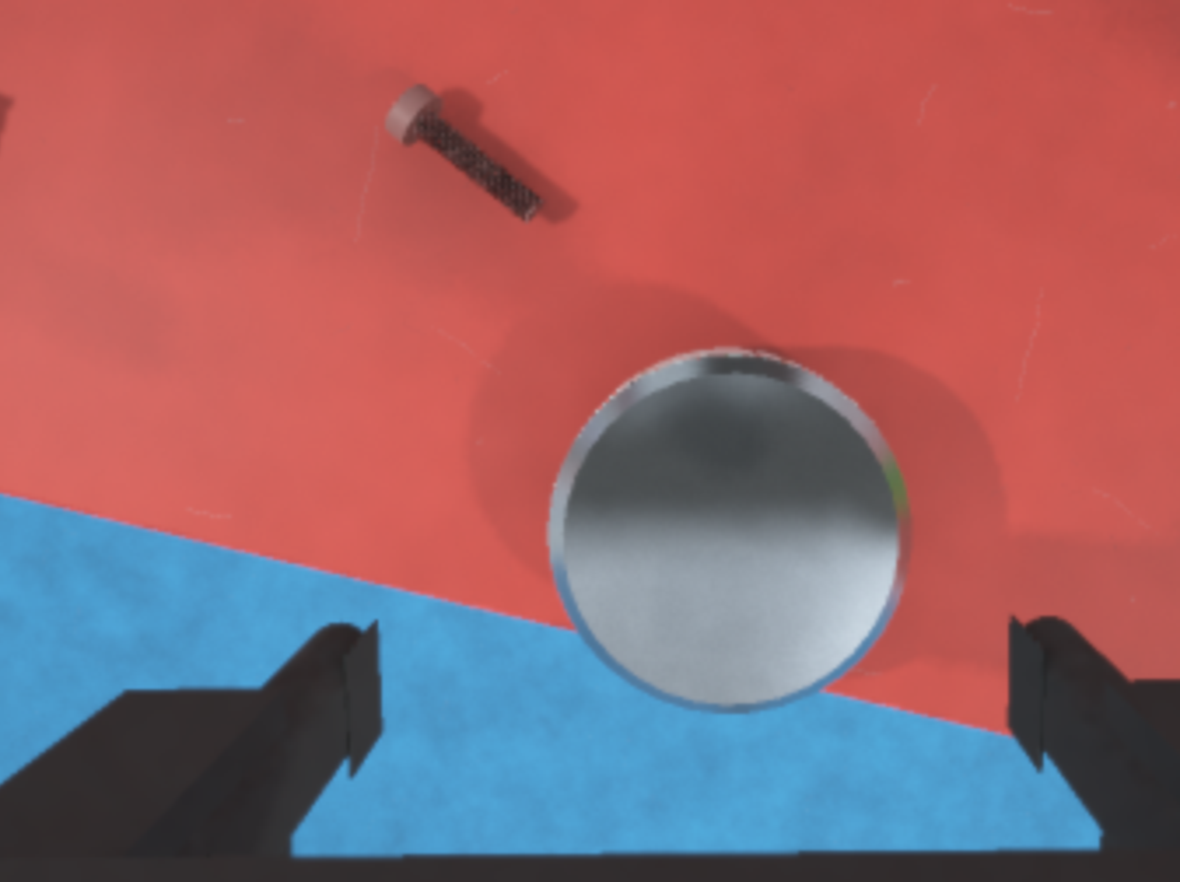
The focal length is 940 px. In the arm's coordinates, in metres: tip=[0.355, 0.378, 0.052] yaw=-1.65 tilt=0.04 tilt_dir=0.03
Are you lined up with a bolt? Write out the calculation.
Bolt: at (456, 148)
Going straight down, the gripper lands at: (694, 573)
Gap right in the image ≈ -0.058 m
Gap up in the image ≈ 0.101 m
Image right, in the arm's axes = (cos(yaw), sin(yaw)) = (cos(-1.65), sin(-1.65)) = (-0.079, -0.997)
Image up, in the arm's axes = (-sin(yaw), cos(yaw)) = (0.997, -0.079)
Move = gap right · image right + gap up · image up = -0.058 · (-0.079, -0.997) + 0.101 · (0.997, -0.079) = (0.105, 0.050) m
New position = tip + move = (0.355, 0.378) + (0.105, 0.050) = (0.460, 0.428) m
Length of the move = √(0.105² + 0.050²) = 0.116 m
Lined up (within 0.02 m)? 0.116 ≥ 0.02, so no
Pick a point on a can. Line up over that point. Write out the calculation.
Can: at (730, 533)
Going straight down, the gripper lands at: (694, 573)
Gap right in the image ≈ 0.008 m
Gap up in the image ≈ 0.009 m
Image right, in the arm's axes = (cos(yaw), sin(yaw)) = (cos(-1.65), sin(-1.65)) = (-0.079, -0.997)
Image up, in the arm's axes = (-sin(yaw), cos(yaw)) = (0.997, -0.079)
Move = gap right · image right + gap up · image up = 0.008 · (-0.079, -0.997) + 0.009 · (0.997, -0.079) = (0.008, -0.009) m
New position = tip + move = (0.355, 0.378) + (0.008, -0.009) = (0.363, 0.369) m
Length of the move = √(0.008² + (-0.009)²) = 0.012 m
Lined up already (within 0.02 m)? 0.012 < 0.02, so yes
